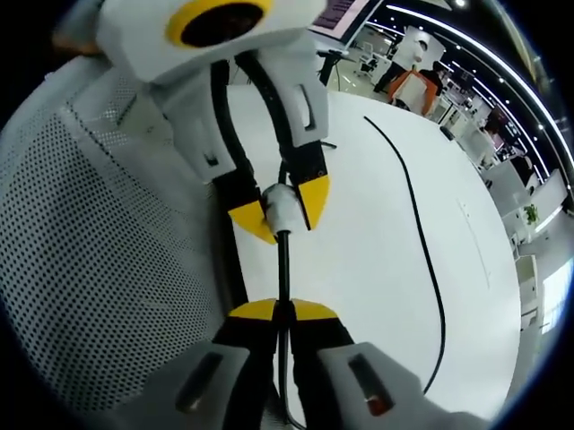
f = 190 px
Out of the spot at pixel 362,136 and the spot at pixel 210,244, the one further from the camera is the spot at pixel 362,136.
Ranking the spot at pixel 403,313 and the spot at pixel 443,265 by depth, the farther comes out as the spot at pixel 443,265.
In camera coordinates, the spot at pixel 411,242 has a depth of 26.7 cm.
